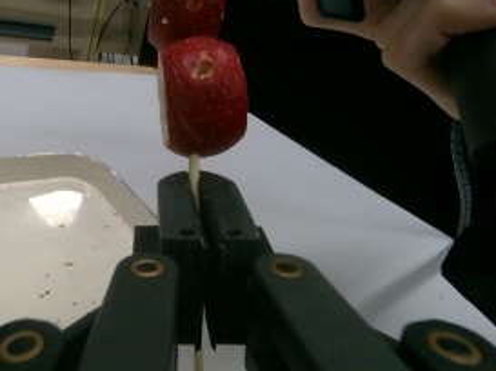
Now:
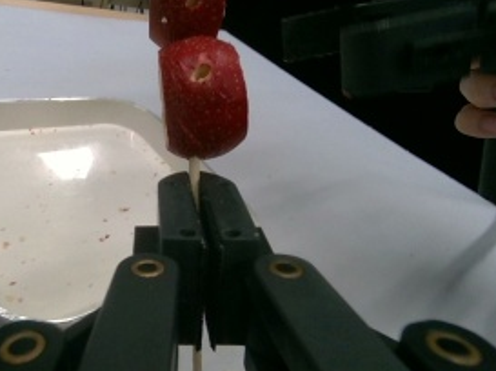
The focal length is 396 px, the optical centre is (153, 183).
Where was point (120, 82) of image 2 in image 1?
[84, 134]
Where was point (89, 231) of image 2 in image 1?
[30, 288]
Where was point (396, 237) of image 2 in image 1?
[353, 279]
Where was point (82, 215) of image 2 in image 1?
[25, 271]
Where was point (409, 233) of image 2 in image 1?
[367, 275]
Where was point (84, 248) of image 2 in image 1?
[22, 305]
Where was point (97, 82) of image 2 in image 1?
[60, 135]
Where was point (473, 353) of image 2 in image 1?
on the gripper
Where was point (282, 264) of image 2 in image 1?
on the gripper
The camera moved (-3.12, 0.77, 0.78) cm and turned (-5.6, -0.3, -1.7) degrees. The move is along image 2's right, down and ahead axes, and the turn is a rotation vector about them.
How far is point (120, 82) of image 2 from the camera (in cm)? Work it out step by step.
Same point in image 1: (84, 134)
Lens distortion: small
With the camera's turn undone = (84, 134) rotated by (5.6, 0.3, 1.7) degrees = (87, 92)
Parallax in x = 87 - 120 = -33 px
Pixels from centre = 87 - 153 = -66 px
Depth = (focal length * move right - pixels from centre * move ahead) / parallax = (396 * (-3.12) - (-66) * 0.78) / (-33) = (-1235.52 - (-51.48)) / (-33) = -1184.04 / (-33) = 35.9 cm
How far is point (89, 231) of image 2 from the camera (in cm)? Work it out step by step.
Same point in image 1: (30, 288)
Lens distortion: small
With the camera's turn undone = (30, 288) rotated by (5.6, 0.3, 1.7) degrees = (32, 244)
Parallax in x = 32 - 89 = -57 px
Pixels from centre = 32 - 153 = -121 px
Depth = (focal length * move right - pixels from centre * move ahead) / parallax = (396 * (-3.12) - (-121) * 0.78) / (-57) = (-1235.52 - (-94.38)) / (-57) = -1141.14 / (-57) = 20.0 cm
